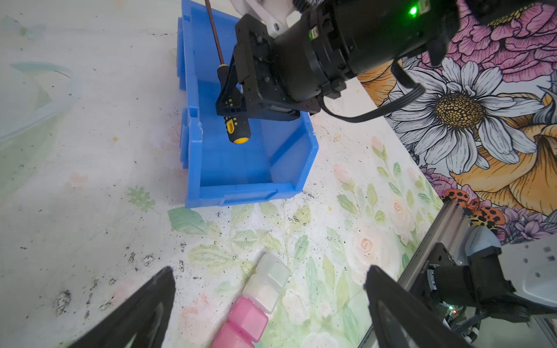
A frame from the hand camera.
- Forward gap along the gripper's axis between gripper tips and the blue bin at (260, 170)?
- 21.9 centimeters ahead.
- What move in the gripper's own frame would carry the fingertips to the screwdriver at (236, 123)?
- Shift 4.2 centimeters left, 3.1 centimeters up and 15.9 centimeters forward.
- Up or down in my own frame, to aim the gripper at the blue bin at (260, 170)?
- In the end effector's frame, pointing straight at the blue bin at (260, 170) requires the gripper to move down.
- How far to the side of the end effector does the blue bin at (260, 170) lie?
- That's 2.3 centimeters left.
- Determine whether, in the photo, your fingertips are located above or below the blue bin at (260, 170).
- The fingertips appear below the blue bin at (260, 170) in the photo.
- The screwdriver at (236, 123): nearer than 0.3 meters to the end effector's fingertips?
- Yes.
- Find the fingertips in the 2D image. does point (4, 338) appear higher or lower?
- In the 2D image, point (4, 338) appears lower than the fingertips.
